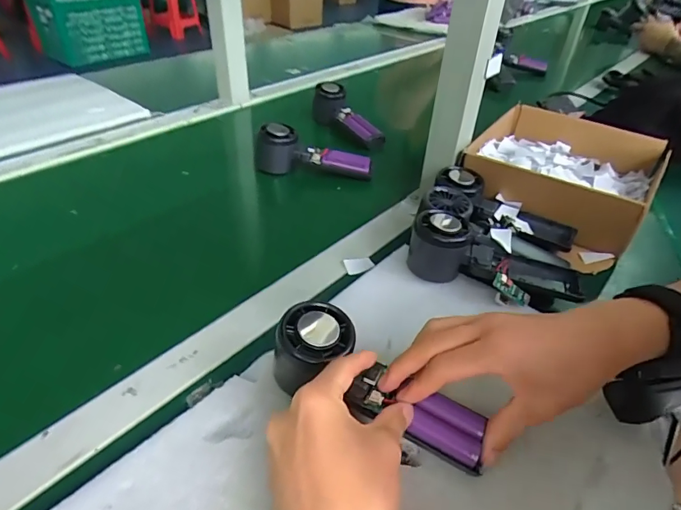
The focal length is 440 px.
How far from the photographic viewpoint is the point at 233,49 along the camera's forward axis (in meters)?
0.74

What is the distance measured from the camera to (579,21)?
212.3 centimetres

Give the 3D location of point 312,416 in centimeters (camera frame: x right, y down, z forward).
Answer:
(-1.5, 8.4, 23.0)

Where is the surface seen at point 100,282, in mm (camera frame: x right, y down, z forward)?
(-264, 31, 488)

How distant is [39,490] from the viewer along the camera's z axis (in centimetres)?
28.0

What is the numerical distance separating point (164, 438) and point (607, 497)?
0.963 feet

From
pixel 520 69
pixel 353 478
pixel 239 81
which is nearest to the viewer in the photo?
pixel 353 478

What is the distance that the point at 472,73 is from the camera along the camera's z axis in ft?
2.15

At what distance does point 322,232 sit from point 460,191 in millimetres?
272

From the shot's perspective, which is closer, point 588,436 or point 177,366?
point 588,436

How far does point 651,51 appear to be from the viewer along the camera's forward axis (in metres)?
1.33

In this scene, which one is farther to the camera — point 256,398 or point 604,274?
point 604,274

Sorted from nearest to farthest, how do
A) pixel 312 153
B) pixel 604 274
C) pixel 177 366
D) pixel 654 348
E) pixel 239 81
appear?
pixel 654 348
pixel 177 366
pixel 604 274
pixel 312 153
pixel 239 81

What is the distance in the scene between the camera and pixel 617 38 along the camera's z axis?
5.313 feet

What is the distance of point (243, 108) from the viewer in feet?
2.62

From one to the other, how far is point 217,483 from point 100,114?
2.179ft

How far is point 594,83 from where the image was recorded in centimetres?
102.6

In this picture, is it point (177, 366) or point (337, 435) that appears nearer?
point (337, 435)

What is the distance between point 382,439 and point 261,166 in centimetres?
45.9

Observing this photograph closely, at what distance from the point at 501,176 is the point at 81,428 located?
1.543 feet

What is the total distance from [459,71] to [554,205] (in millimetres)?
267

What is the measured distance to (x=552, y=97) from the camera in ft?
2.53

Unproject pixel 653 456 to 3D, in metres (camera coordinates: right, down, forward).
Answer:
(0.222, 0.143, 0.314)
